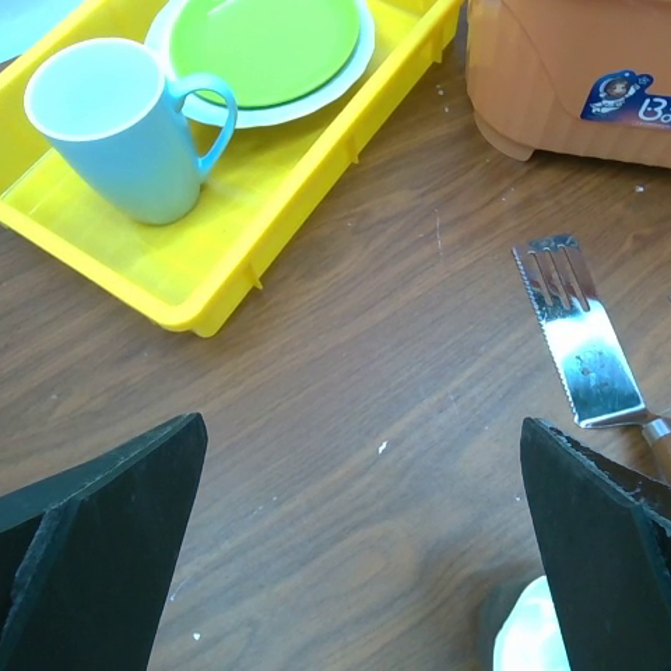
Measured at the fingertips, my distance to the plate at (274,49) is 37.8 cm.
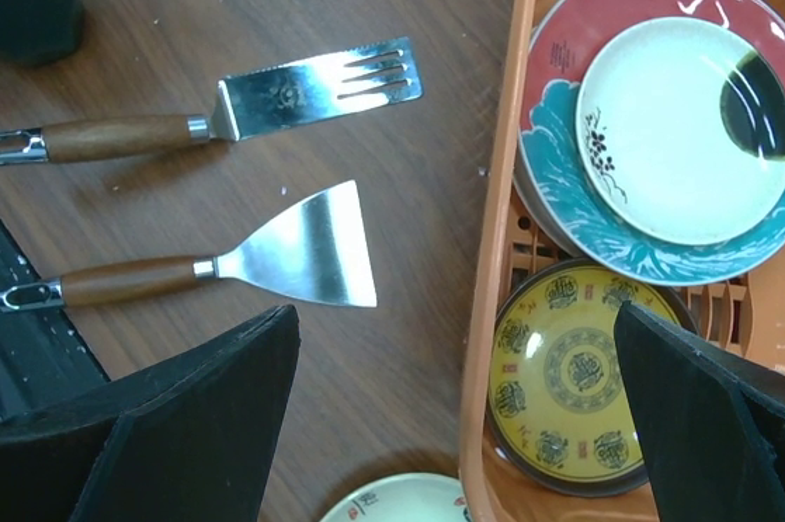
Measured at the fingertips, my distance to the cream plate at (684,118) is 28.6 cm.
